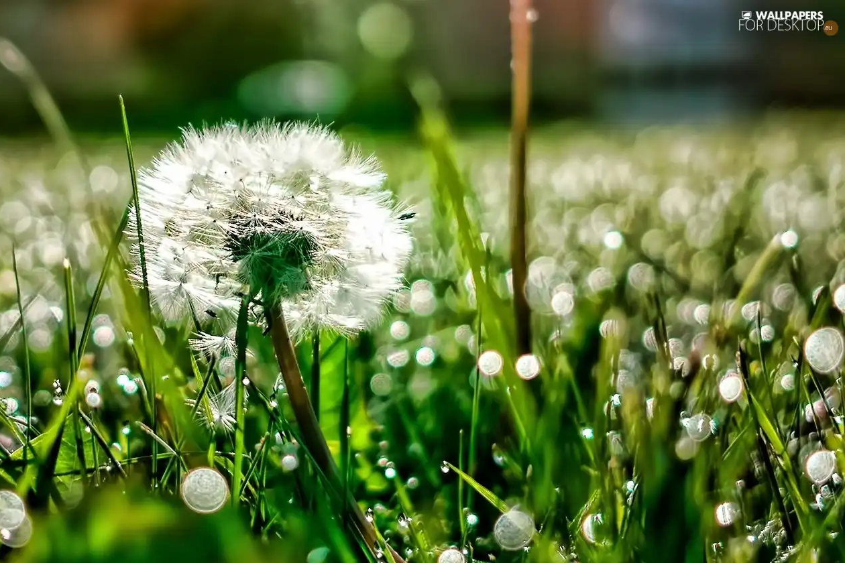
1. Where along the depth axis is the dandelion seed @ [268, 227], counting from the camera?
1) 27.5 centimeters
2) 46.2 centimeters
1
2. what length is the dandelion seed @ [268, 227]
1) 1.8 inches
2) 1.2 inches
1
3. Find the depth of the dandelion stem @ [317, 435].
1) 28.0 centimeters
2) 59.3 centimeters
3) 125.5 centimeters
1
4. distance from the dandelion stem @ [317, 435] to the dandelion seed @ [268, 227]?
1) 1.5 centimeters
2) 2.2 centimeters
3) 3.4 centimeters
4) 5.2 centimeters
3
